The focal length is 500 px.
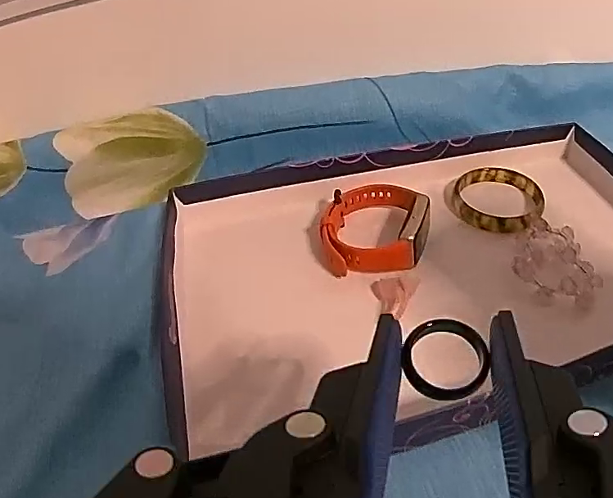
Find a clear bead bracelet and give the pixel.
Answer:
[558,266]

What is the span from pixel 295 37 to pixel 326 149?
3.56 inches

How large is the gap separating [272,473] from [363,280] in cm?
20.7

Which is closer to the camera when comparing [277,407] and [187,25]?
[277,407]

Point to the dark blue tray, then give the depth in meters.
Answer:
[611, 360], 0.198 meters

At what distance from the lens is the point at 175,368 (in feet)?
0.72

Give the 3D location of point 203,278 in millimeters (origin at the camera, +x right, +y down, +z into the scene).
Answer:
(-60, 17, 288)

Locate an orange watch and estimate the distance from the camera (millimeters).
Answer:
[374, 229], 306 millimeters

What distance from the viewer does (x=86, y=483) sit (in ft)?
0.65

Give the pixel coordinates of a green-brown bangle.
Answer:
(498,201)

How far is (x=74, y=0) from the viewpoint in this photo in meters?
0.31

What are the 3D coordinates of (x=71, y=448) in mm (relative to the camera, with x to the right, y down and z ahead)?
(-118, 95, 211)

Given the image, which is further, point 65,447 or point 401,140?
point 401,140

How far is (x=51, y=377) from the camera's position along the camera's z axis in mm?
242

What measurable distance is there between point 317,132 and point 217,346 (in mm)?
196

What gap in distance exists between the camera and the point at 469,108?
38.7 cm

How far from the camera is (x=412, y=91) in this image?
14.98 inches

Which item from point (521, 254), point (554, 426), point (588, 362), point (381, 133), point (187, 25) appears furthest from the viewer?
point (381, 133)

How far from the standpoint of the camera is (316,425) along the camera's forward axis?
8.4 cm

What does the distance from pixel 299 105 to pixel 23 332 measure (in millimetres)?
255

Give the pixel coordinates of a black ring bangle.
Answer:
(443, 368)

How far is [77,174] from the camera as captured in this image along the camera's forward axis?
1.210 ft
